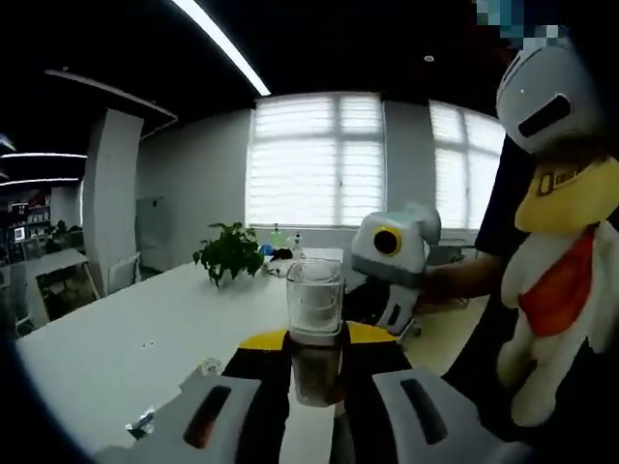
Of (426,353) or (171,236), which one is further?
(171,236)

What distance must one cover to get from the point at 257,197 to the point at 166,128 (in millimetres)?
2326

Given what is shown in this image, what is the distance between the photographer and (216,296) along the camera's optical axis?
89.1 centimetres

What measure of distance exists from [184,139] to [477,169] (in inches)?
175.36

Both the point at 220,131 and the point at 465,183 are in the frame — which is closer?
the point at 465,183

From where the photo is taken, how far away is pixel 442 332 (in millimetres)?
1581

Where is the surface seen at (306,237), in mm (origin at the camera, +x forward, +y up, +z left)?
(2506, -74, 97)

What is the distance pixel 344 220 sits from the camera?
97.70 inches

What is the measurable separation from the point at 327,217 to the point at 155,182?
9.669 ft

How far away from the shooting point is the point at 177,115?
236.9 centimetres

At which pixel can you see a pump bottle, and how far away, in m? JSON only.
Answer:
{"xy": [298, 251], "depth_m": 1.649}

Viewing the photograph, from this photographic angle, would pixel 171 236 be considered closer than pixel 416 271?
No

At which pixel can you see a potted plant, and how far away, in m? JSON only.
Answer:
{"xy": [227, 253], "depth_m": 0.946}

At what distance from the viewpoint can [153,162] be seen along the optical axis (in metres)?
2.628

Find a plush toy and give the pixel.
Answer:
(555,242)

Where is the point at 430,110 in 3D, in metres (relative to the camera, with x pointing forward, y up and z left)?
(2.117, 1.662, -1.611)

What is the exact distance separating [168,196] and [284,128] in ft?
6.880

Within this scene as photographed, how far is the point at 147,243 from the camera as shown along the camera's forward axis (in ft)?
8.972

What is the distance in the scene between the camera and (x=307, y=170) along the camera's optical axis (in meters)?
2.464

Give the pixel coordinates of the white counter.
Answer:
[116,349]

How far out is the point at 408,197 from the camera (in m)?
2.293
